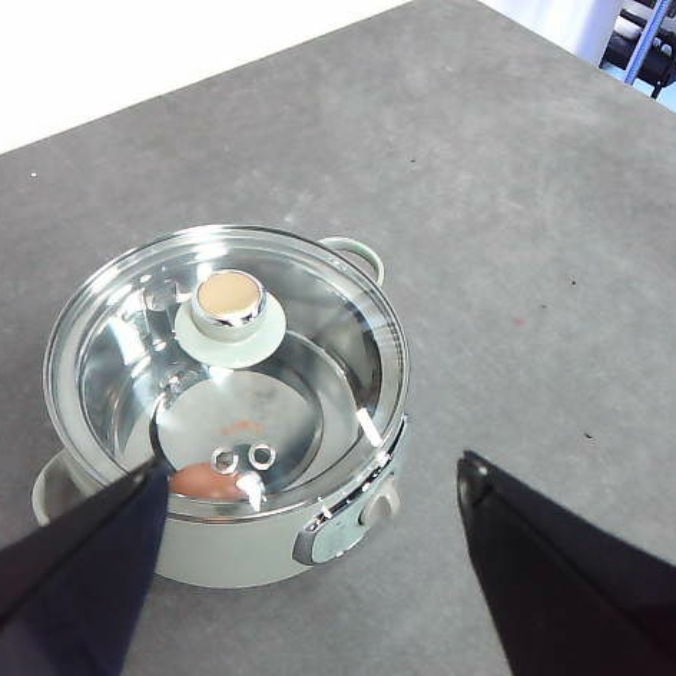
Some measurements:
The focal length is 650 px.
the lid at (234, 357) width (real) = 24.0 cm
the lid at (234, 357) camera distance = 39.5 cm
viewer distance to the small brown-orange oval egg at (198, 480) = 42.2 cm
Distance (the small brown-orange oval egg at (198, 480), the pot handle at (338, 244)) = 22.5 cm
